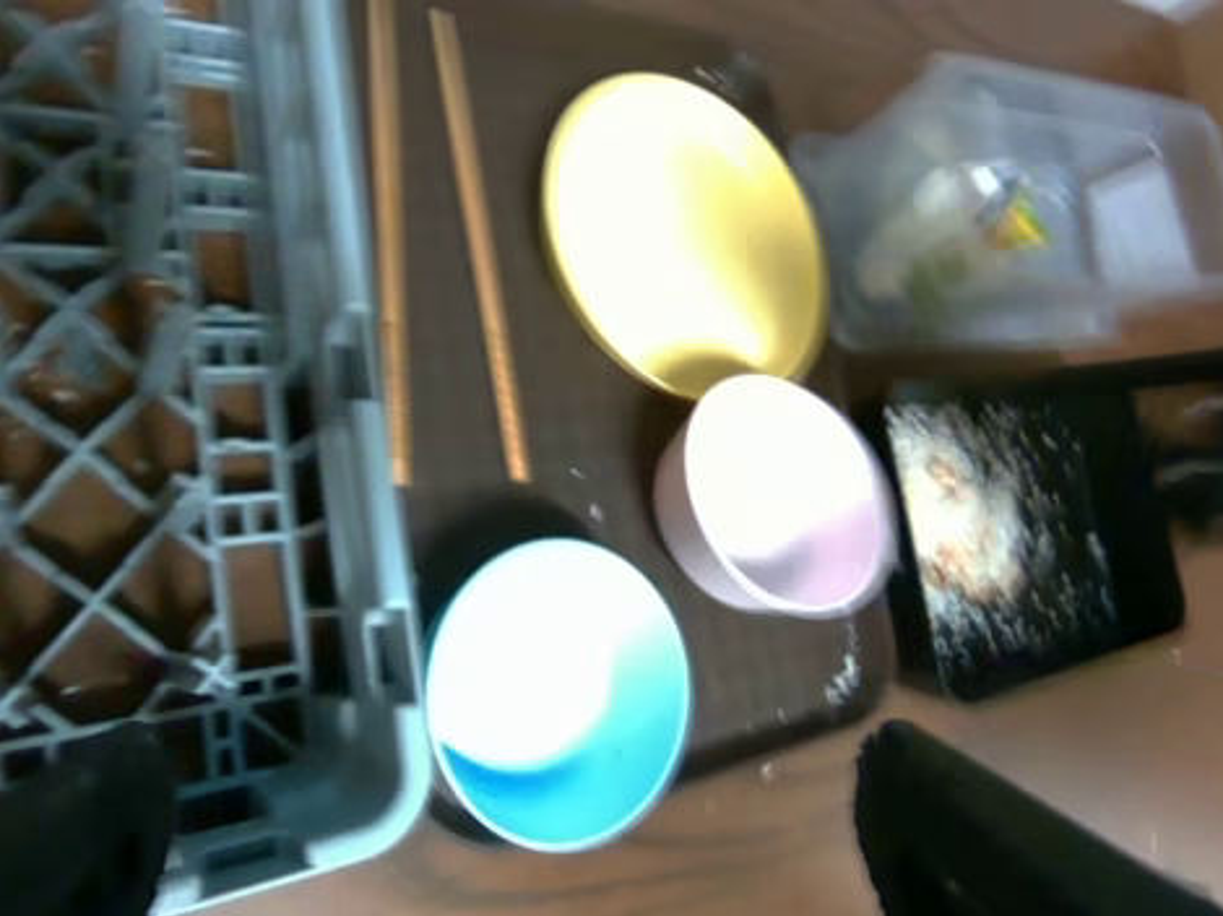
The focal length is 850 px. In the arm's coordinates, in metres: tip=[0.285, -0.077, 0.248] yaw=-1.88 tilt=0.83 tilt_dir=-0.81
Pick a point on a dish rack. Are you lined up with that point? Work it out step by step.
Dish rack: pixel (32, 508)
Where the gripper would land if lowered vertically: (186, 703)
Gap right in the image: about -0.058 m
Gap up in the image: about 0.066 m
Image right, in the arm's axes = (cos(yaw), sin(yaw)) = (cos(-1.88), sin(-1.88)) = (-0.304, -0.953)
Image up, in the arm's axes = (-sin(yaw), cos(yaw)) = (0.953, -0.304)
Move = gap right * image right + gap up * image up = -0.058 * (-0.304, -0.953) + 0.066 * (0.953, -0.304) = (0.081, 0.035) m
New position = tip + move = (0.285, -0.077) + (0.081, 0.035) = (0.366, -0.042) m
Length of the move = sqrt(0.081^2 + 0.035^2) = 0.088 m
Lined up (within 0.02 m)? 0.088 >= 0.02, so no
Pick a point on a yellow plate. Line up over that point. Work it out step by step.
Yellow plate: pixel (680, 225)
Where the gripper would land if lowered vertically: (186, 703)
Gap right in the image: about 0.235 m
Gap up in the image: about 0.257 m
Image right, in the arm's axes = (cos(yaw), sin(yaw)) = (cos(-1.88), sin(-1.88)) = (-0.304, -0.953)
Image up, in the arm's axes = (-sin(yaw), cos(yaw)) = (0.953, -0.304)
Move = gap right * image right + gap up * image up = 0.235 * (-0.304, -0.953) + 0.257 * (0.953, -0.304) = (0.173, -0.302) m
New position = tip + move = (0.285, -0.077) + (0.173, -0.302) = (0.458, -0.379) m
Length of the move = sqrt(0.173^2 + (-0.302)^2) = 0.348 m
Already lined up (within 0.02 m)? 0.348 >= 0.02, so no
